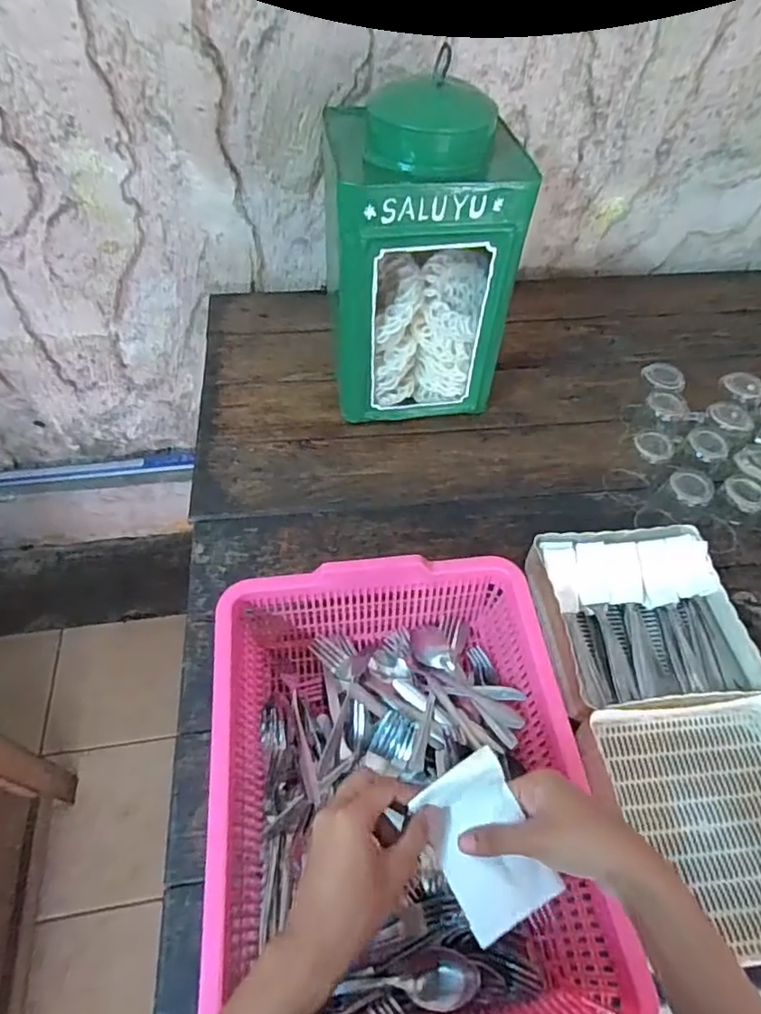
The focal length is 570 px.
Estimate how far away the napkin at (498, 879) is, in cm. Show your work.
Opposite edges: (445, 773), (523, 921)
Actual span ~ 11.8 cm
Apparent span = sqrt((523 - 445)**2 + (921 - 773)**2) = 167 px
Distance = focal length * actual span / apparent span = 570 * 11.8 / 167 = 40.3 cm
